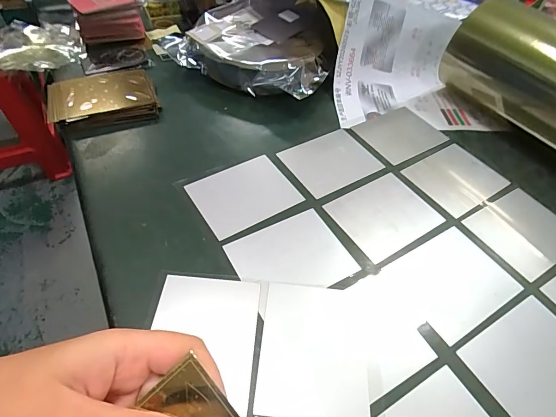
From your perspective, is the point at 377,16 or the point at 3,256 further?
the point at 3,256

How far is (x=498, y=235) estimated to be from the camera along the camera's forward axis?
35.1 cm

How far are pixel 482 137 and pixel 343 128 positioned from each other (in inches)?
7.23

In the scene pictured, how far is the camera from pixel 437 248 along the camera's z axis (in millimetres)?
338

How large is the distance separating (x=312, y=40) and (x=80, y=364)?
483 mm

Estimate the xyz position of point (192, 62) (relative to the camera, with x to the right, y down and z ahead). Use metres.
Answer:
(-0.116, -0.198, 0.478)

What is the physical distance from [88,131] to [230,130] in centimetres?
16.2

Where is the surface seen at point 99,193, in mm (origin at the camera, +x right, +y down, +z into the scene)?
(-177, -15, 350)

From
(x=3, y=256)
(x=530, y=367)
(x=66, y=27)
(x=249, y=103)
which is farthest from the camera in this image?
(x=3, y=256)

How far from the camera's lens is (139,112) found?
0.43 m

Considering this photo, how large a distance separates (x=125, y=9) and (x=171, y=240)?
0.40 metres

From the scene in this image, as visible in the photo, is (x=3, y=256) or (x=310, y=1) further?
(x=3, y=256)

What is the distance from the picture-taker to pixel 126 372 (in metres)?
0.18

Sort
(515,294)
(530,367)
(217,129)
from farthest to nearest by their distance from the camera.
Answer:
(217,129) > (515,294) > (530,367)

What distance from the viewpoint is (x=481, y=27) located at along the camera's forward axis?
1.400 feet

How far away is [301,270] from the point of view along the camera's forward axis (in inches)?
12.20

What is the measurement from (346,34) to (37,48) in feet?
1.44

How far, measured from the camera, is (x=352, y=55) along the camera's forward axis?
1.606 ft

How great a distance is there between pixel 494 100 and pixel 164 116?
1.425 ft

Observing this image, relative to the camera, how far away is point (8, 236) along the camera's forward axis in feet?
3.86

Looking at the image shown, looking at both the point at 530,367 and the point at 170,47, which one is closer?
the point at 530,367

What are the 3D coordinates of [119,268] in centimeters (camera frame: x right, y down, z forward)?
(-13.5, 5.2, 30.2)

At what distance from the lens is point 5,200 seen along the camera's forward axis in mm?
1271
